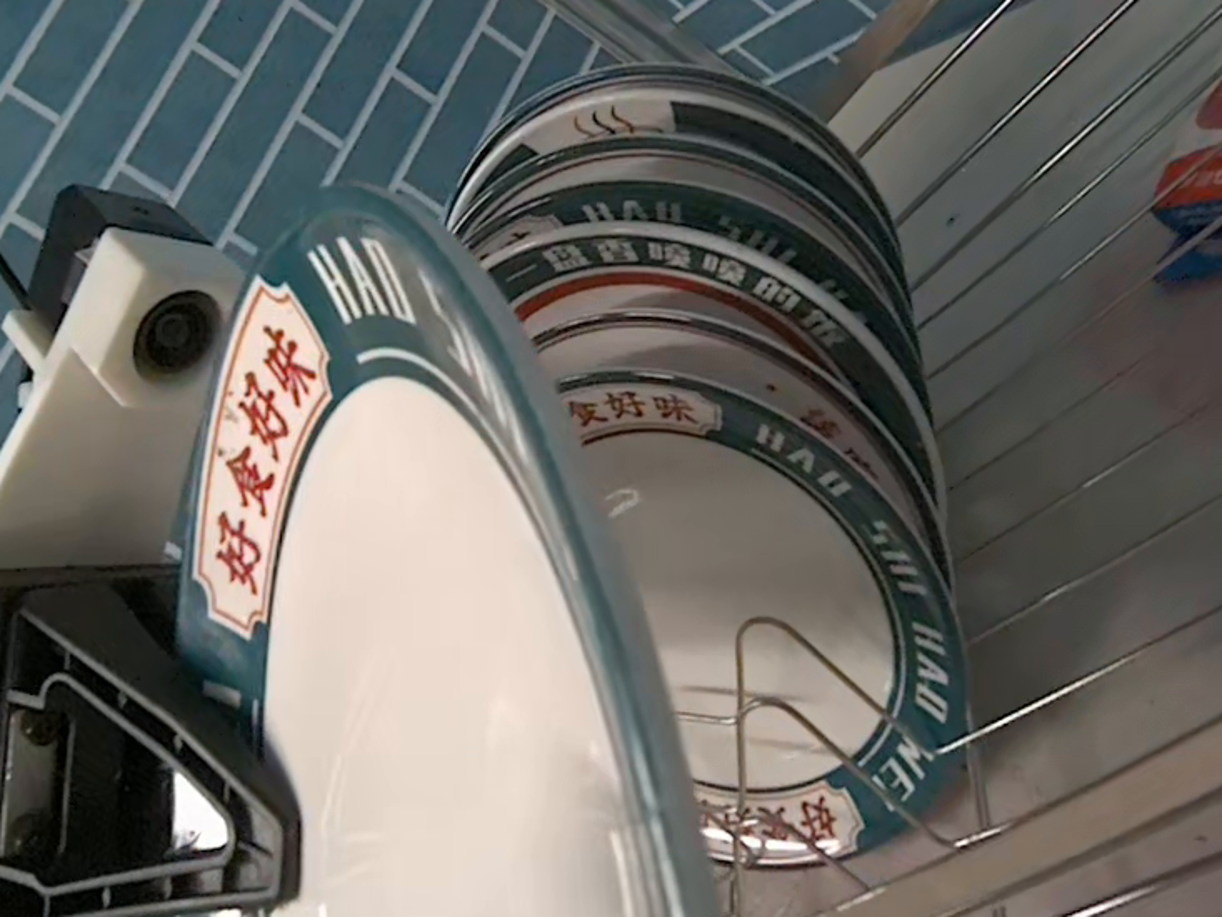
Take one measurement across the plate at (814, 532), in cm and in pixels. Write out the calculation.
True span ≈ 15.8 cm
Opposite edges: (720, 386), (868, 846)
Apparent span = √((868 - 720)² + (846 - 386)²) = 483 px
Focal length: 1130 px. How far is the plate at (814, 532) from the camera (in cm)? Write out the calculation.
Depth = focal length × true span / apparent span = 1130 × 15.8 / 483 = 37.0 cm
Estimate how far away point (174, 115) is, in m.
0.75
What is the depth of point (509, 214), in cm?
40.9
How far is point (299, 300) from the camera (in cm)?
15.9
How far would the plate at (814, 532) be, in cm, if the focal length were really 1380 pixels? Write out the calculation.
Depth = focal length × true span / apparent span = 1380 × 15.8 / 483 = 45.1 cm
